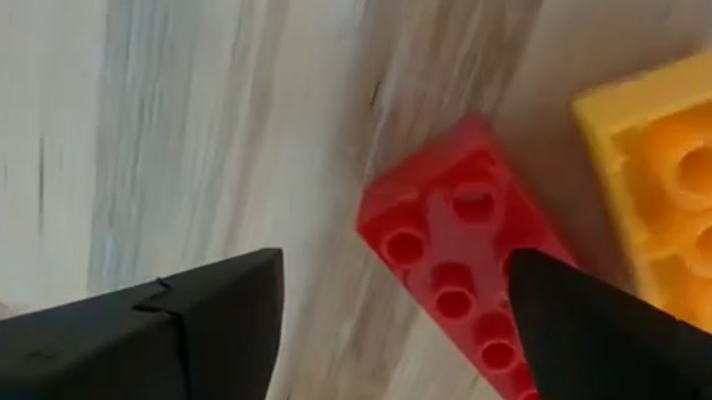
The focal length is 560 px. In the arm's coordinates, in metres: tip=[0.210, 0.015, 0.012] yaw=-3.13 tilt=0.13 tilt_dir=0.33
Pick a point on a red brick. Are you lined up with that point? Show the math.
Red brick: at (462, 286)
Where the gripper would land: (400, 267)
Offset right in the image ≈ 0.012 m
Offset up in the image ≈ -0.003 m
Image right, in the arm's axes = (cos(yaw), sin(yaw)) = (cos(-3.13), sin(-3.13)) = (-1.000, -0.012)
Image up, in the arm's axes = (-sin(yaw), cos(yaw)) = (0.012, -1.000)
Move = offset right × image right + offset up × image up = 0.012 × (-1.000, -0.012) + (-0.003) × (0.012, -1.000) = (-0.012, 0.003) m
New position = tip + move = (0.210, 0.015) + (-0.012, 0.003) = (0.198, 0.018) m
Length of the move = √((-0.012)² + 0.003²) = 0.012 m
Lined up (within 0.02 m)? 0.012 < 0.02, so yes
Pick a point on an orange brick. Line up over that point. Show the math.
Orange brick: at (705, 199)
Where the gripper would land: (400, 267)
Offset right in the image ≈ 0.051 m
Offset up in the image ≈ 0.019 m
Image right, in the arm's axes = (cos(yaw), sin(yaw)) = (cos(-3.13), sin(-3.13)) = (-1.000, -0.012)
Image up, in the arm's axes = (-sin(yaw), cos(yaw)) = (0.012, -1.000)
Move = offset right × image right + offset up × image up = 0.051 × (-1.000, -0.012) + 0.019 × (0.012, -1.000) = (-0.051, -0.020) m
New position = tip + move = (0.210, 0.015) + (-0.051, -0.020) = (0.159, -0.005) m
Length of the move = √((-0.051)² + (-0.020)²) = 0.055 m
Lined up before the move (within 0.02 m)? 0.055 ≥ 0.02, so no
